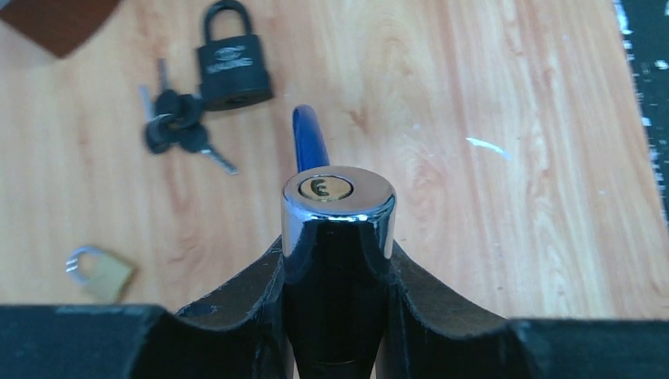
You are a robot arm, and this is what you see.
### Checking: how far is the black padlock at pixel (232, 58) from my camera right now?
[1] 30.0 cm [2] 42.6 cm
1

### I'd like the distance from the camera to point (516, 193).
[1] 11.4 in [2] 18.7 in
1

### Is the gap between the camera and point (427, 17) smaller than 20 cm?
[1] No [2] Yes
1

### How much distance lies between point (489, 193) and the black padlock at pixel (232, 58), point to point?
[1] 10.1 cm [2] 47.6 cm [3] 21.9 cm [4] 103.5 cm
3

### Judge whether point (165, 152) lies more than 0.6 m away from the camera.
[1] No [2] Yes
1

